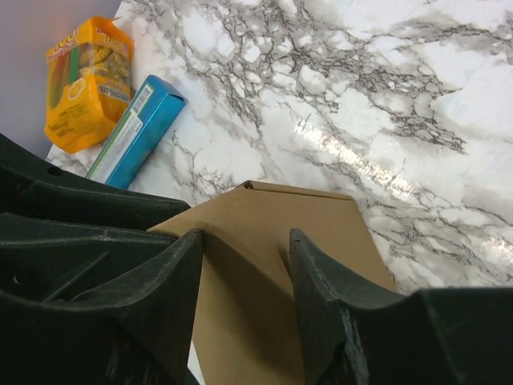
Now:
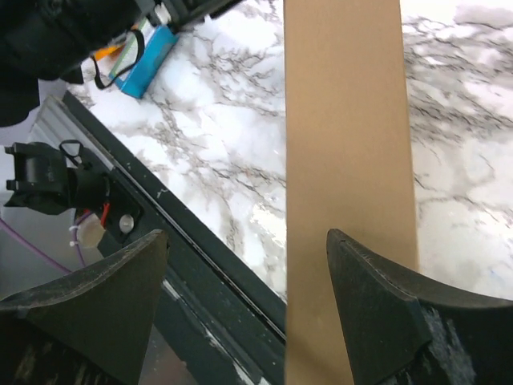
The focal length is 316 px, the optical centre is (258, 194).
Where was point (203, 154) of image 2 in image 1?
hidden
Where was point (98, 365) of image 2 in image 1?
on the gripper
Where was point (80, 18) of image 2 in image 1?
moved
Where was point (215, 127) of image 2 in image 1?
hidden
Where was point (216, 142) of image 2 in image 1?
hidden
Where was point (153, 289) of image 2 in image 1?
on the gripper
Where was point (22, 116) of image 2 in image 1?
moved
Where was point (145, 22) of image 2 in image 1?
[121, 128]
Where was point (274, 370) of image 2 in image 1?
out of view
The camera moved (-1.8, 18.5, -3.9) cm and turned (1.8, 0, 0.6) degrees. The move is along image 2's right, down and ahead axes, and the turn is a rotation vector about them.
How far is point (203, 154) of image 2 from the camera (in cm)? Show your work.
Match in image 1: hidden, so can't triangulate
Depth by eye ≈ 43.8 cm
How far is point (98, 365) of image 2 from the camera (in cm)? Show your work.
Match in image 1: it moves with the camera, so can't triangulate
Depth by eye ≈ 8.4 cm
